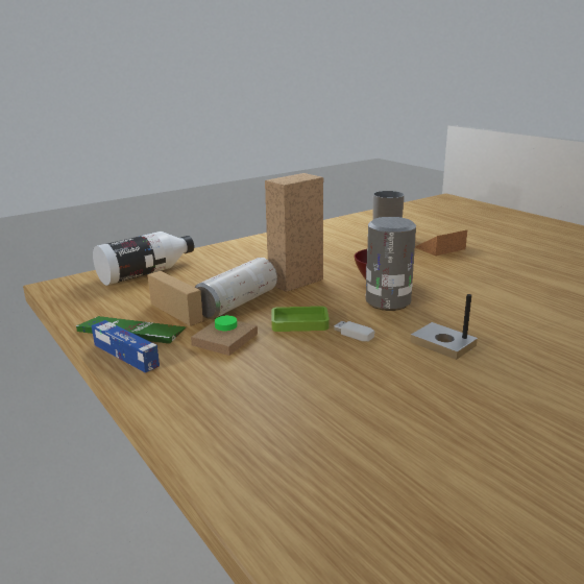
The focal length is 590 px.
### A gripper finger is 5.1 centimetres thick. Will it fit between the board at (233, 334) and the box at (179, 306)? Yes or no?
No.

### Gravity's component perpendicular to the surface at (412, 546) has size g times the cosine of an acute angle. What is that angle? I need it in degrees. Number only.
0

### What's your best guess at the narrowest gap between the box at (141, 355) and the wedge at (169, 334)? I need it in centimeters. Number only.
1.1

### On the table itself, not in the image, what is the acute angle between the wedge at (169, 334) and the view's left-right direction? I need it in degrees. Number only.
17

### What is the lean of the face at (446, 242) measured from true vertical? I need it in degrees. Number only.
0

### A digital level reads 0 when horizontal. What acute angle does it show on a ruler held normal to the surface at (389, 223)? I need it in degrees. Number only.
89

